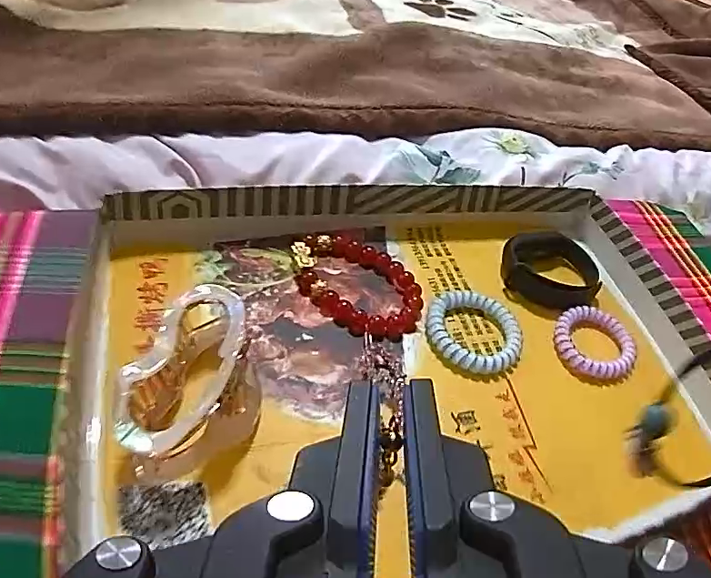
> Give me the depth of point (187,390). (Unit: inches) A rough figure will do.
around 10 inches
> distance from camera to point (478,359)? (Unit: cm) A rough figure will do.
around 27 centimeters
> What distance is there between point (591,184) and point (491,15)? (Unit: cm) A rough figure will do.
around 60 centimeters
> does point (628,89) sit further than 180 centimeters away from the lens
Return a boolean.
false
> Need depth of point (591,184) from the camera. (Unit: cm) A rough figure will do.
around 54 centimeters
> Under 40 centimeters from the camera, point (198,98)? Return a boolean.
false
